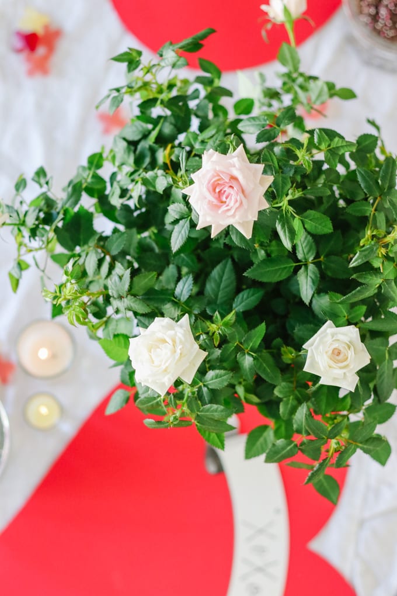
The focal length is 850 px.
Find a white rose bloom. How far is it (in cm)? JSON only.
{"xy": [227, 191], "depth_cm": 50.2}
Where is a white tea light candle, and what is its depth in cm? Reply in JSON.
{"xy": [45, 349], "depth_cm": 85.9}
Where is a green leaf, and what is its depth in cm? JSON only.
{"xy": [271, 269], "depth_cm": 58.0}
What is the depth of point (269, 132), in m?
0.584
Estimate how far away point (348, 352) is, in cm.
53.3
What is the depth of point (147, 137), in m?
0.652
